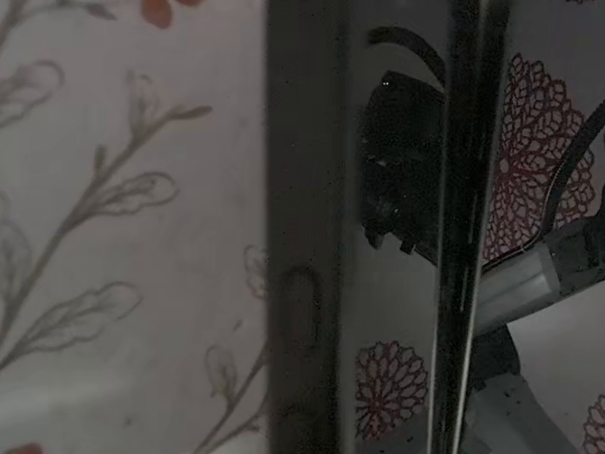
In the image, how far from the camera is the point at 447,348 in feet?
0.378

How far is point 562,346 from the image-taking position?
13.1 centimetres

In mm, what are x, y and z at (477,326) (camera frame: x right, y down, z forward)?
(36, 19, 117)

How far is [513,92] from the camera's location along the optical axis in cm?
10.3

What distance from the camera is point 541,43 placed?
0.102 m

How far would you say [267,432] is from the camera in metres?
0.114

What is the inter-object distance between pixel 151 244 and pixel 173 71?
2.6 cm

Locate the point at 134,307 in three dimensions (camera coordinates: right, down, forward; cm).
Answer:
(-2.6, 1.2, 9.9)

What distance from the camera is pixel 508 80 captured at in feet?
0.335

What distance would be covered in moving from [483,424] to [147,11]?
0.335 feet

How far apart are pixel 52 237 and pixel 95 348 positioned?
1.8 cm

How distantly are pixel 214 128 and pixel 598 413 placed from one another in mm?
120

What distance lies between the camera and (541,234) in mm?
117

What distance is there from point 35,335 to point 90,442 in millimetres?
20

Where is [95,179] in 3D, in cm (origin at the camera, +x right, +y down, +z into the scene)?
(-2.9, -0.7, 9.1)

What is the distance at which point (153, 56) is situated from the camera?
0.089 meters

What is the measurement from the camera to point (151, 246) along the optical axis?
0.318 ft
